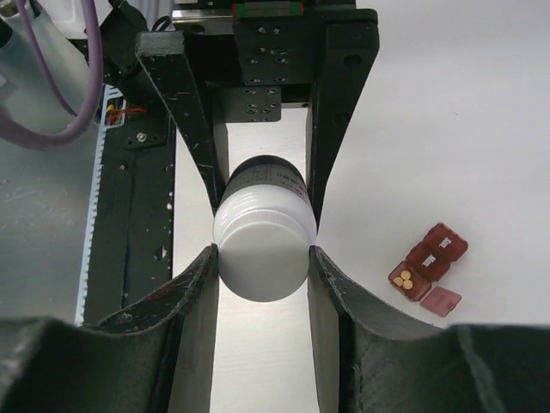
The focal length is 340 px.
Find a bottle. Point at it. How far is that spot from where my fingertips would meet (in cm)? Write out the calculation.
Where the fingertips would meet: at (266, 255), depth ≈ 14.9 cm
Bottle: at (264, 234), depth ≈ 14.0 cm
Ahead = object depth - fingertip depth = 14.0 - 14.9 = -0.9 cm
Right of the fingertips ≈ -0.1 cm
Down from the fingertips ≈ -1.0 cm
Distance = √(ahead² + right² + down²) = √((-0.9)² + (-0.1)² + (-1.0)²) = 1.3 cm
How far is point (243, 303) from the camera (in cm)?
40.0
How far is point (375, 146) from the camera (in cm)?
43.4
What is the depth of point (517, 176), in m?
0.387
